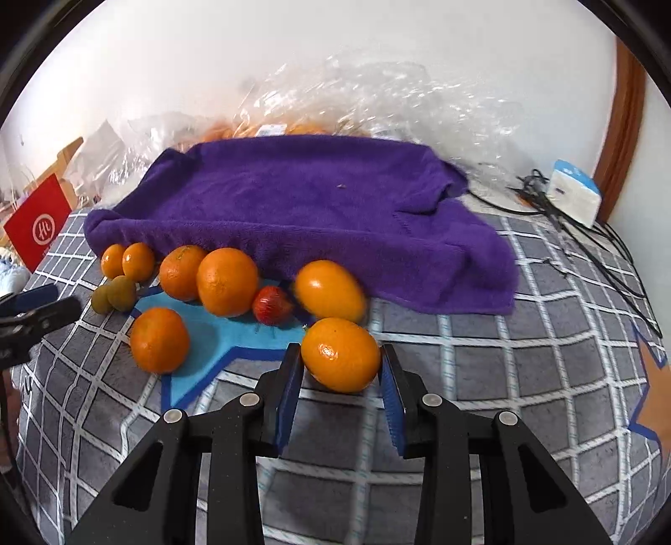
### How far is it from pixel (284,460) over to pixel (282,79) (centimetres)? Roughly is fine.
47 centimetres.

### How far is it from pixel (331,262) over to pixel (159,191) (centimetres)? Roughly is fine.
25 centimetres.

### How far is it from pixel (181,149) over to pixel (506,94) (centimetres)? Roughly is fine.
55 centimetres.

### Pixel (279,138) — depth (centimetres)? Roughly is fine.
29 centimetres.

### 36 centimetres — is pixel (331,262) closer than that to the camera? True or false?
True.

